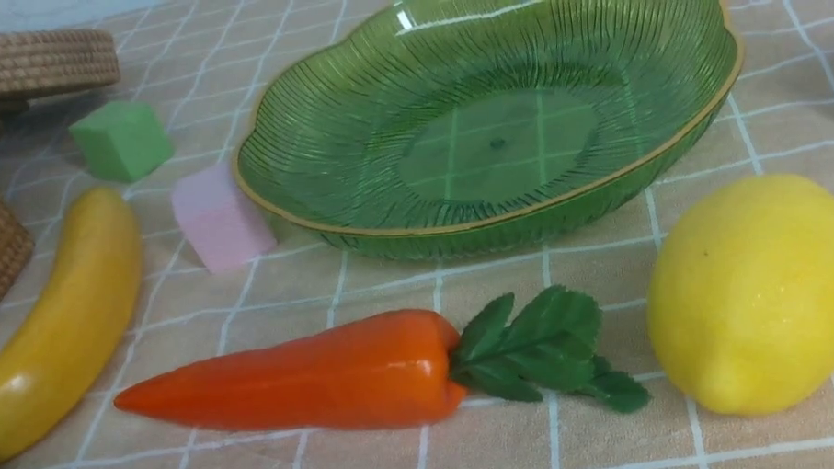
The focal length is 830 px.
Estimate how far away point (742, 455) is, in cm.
27.1
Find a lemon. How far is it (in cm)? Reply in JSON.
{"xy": [754, 291], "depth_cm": 23.6}
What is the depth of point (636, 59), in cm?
46.0
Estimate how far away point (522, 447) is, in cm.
29.4
